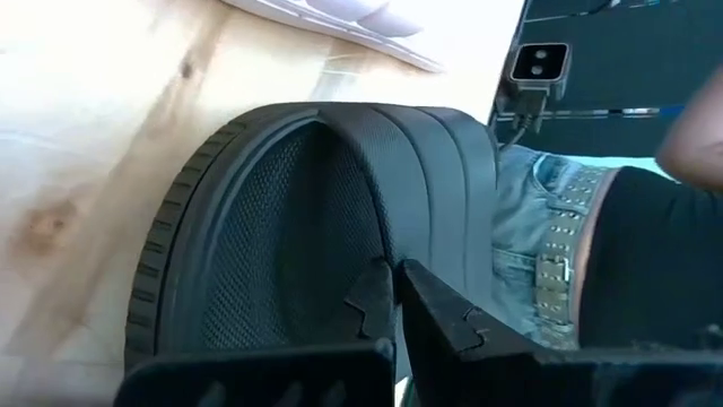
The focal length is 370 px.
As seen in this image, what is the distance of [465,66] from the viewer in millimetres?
263

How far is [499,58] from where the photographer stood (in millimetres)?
319

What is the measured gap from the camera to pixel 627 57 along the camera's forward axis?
92.43 inches

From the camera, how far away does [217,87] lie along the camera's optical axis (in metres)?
0.113

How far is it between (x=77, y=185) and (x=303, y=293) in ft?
0.240

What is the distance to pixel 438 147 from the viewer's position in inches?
5.82

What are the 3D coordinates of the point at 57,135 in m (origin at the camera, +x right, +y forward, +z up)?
(-0.071, 0.083, 0.017)

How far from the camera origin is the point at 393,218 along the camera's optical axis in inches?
4.70

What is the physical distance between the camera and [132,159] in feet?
0.316

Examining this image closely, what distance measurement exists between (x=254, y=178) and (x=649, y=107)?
9.417 ft

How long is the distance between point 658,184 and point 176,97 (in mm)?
601

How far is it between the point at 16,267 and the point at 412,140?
11.6 centimetres

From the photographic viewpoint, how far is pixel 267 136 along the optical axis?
0.107 m

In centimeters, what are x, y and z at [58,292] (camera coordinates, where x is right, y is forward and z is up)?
(-7.4, 8.7, -2.0)

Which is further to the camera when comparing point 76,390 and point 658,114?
point 658,114

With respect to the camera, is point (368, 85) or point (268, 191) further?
point (368, 85)

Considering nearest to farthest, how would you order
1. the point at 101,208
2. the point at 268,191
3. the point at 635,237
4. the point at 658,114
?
the point at 101,208 < the point at 268,191 < the point at 635,237 < the point at 658,114

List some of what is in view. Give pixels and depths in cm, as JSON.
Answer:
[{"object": "black slide", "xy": [284, 227], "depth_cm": 12.1}]
